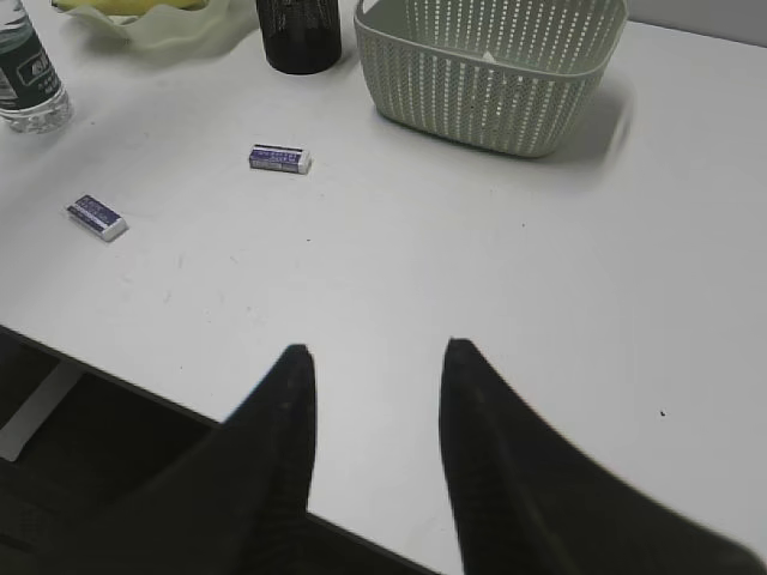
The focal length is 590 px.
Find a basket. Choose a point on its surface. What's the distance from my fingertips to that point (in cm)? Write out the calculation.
Where the fingertips would meet: pixel (380, 389), depth ≈ 12.1 cm
Basket: pixel (491, 72), depth ≈ 43.0 cm
Forward = object depth − fingertip depth = 43.0 − 12.1 = 30.9 cm
Right of the fingertips ≈ 7.8 cm
Down from the fingertips ≈ -16.6 cm
Distance = √(forward² + right² + down²) = √(30.9² + 7.8² + (-16.6)²) = 35.9 cm
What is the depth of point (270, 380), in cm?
9.9
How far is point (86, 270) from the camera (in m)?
0.430
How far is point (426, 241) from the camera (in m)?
0.440
